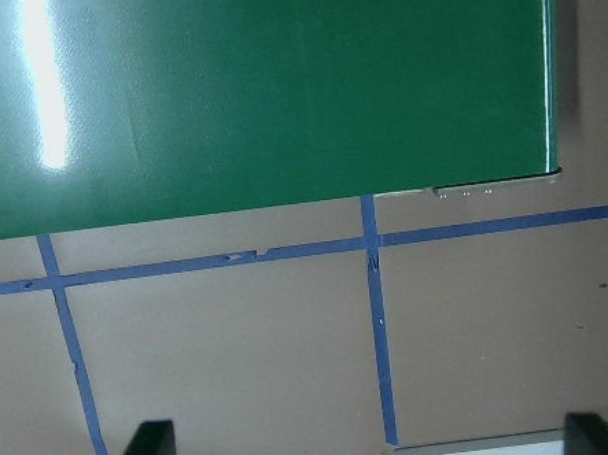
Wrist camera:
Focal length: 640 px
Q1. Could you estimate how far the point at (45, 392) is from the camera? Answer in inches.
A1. 21.1

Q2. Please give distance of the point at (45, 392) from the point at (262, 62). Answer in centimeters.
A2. 34.2

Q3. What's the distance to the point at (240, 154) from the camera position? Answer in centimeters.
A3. 38.7

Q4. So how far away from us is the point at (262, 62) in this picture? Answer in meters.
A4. 0.369

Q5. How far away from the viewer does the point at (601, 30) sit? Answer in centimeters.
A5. 42.7

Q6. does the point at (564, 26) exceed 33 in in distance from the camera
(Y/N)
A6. N

